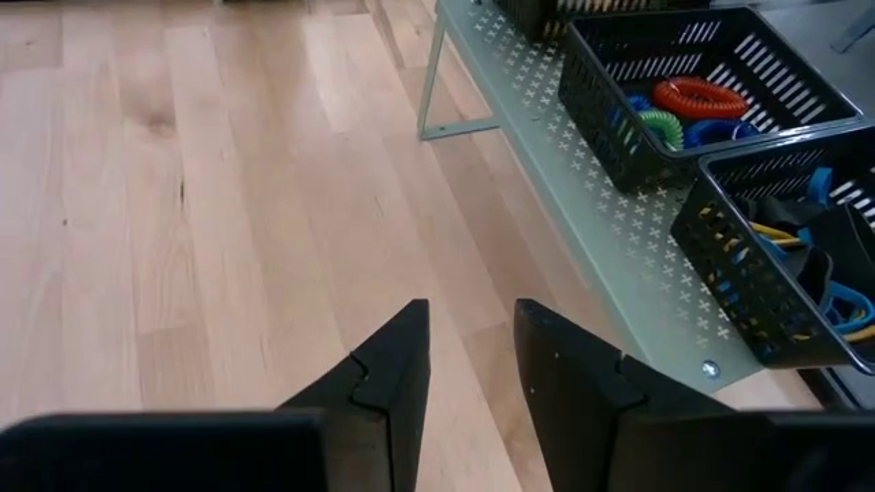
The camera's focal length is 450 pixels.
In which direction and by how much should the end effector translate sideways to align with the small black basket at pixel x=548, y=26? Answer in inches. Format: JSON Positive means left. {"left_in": -2.8}
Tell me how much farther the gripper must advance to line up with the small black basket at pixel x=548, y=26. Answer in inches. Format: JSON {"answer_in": 10.0}
